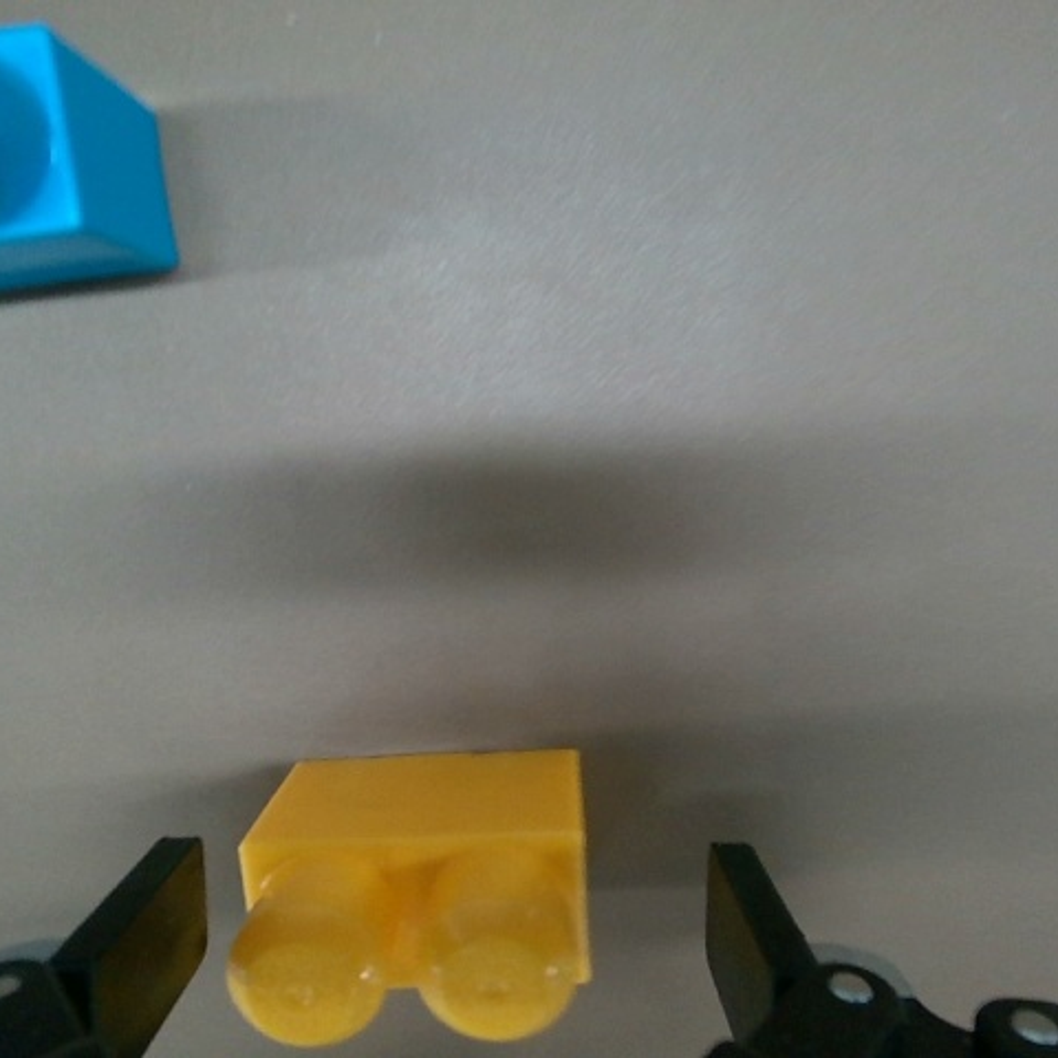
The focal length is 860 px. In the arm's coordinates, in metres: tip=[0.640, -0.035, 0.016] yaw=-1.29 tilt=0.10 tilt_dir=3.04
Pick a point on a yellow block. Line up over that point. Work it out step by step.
Yellow block: at (413, 893)
Spot straight below the gripper: (460, 861)
Error right in the picture ≈ -0.007 m
Error up in the picture ≈ 0.001 m
Picture right, in the arm's axes = (cos(yaw), sin(yaw)) = (cos(-1.29), sin(-1.29)) = (0.277, -0.961)
Picture up, in the arm's axes = (-sin(yaw), cos(yaw)) = (0.961, 0.277)
Move = error right × picture right + error up × picture up = -0.007 × (0.277, -0.961) + 0.001 × (0.961, 0.277) = (-0.001, 0.007) m
Goal = tip + move = (0.640, -0.035) + (-0.001, 0.007) = (0.639, -0.028) m
Length of the move = √((-0.001)² + 0.007²) = 0.007 m
Lined up already (within 0.02 m)? 0.007 < 0.02, so yes
